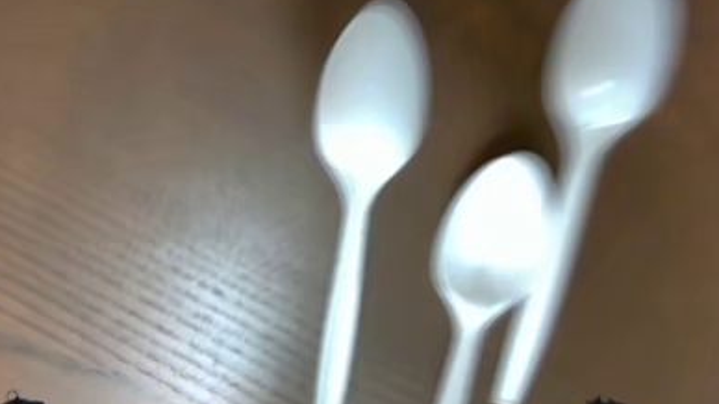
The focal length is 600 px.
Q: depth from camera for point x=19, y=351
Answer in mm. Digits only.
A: 234
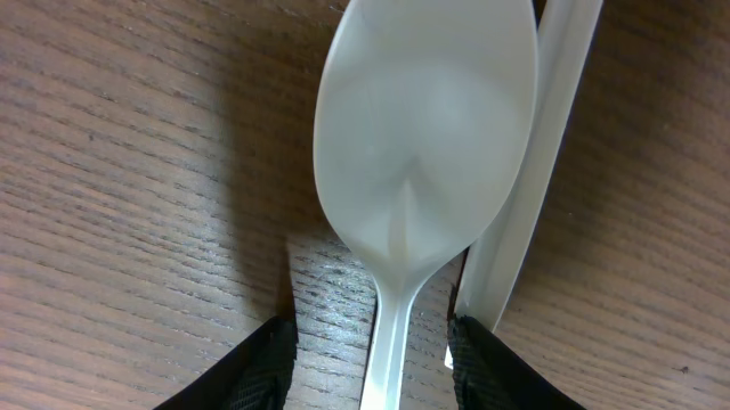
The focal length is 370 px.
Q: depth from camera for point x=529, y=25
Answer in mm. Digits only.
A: 64
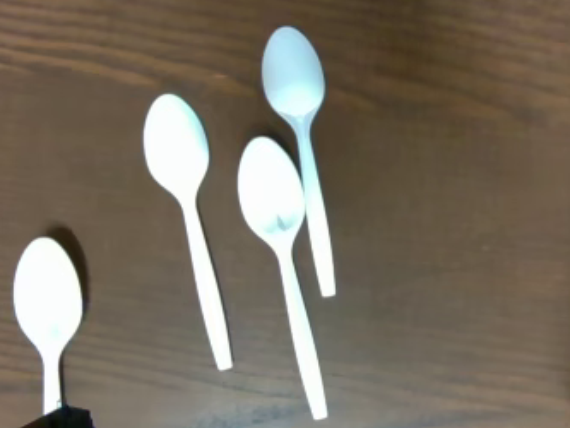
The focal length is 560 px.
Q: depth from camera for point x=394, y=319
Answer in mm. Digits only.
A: 329
